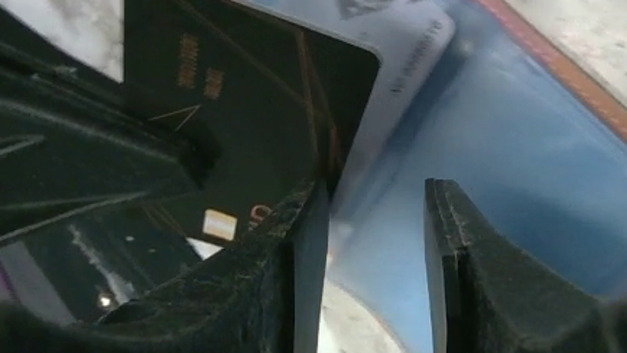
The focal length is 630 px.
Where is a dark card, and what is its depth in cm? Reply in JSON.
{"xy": [246, 80], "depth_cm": 13.8}
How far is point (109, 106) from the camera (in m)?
0.145
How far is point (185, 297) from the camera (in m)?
0.079
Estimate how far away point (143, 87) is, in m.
0.141
